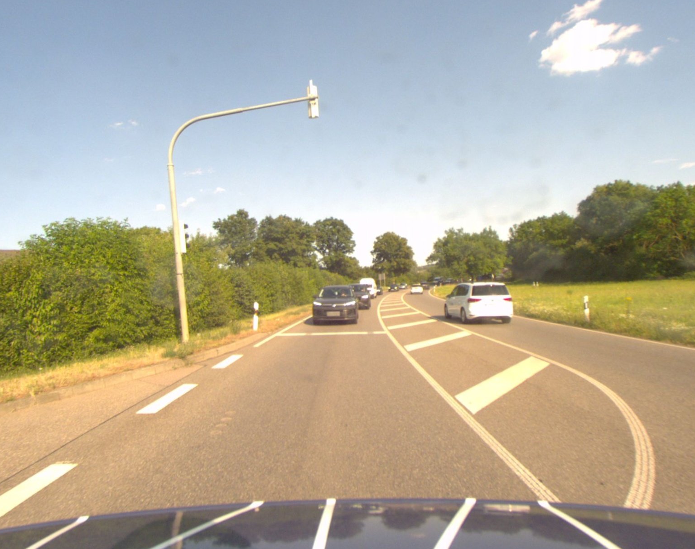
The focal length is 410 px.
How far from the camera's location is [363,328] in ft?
53.6

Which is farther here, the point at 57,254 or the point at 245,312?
the point at 245,312

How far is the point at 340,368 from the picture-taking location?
8.42m

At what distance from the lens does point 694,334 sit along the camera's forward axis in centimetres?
1036

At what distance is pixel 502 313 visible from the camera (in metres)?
14.2

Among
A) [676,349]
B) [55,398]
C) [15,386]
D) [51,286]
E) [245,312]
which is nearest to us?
[55,398]

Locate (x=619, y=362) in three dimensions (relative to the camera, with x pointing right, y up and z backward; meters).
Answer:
(5.57, -1.84, -8.68)

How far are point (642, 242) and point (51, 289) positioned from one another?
84644 mm

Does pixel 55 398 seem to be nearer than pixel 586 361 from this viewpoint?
Yes

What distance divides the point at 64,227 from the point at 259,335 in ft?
20.3

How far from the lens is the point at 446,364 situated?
869cm

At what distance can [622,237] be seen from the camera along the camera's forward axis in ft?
254

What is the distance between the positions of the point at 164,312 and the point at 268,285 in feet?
42.5

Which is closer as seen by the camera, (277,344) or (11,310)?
(11,310)

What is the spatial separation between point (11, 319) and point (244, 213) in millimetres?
73196

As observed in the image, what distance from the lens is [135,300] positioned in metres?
10.8

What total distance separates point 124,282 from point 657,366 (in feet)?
40.9

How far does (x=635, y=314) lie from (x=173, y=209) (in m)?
15.1

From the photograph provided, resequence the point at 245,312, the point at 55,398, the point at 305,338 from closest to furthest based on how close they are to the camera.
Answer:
the point at 55,398
the point at 305,338
the point at 245,312

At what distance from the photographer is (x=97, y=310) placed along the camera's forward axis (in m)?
10.3

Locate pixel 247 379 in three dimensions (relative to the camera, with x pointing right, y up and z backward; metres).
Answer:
(-1.88, -1.95, -7.47)

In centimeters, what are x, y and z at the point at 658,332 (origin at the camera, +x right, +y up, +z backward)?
(821, -156, -1121)

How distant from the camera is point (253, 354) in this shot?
10302 millimetres
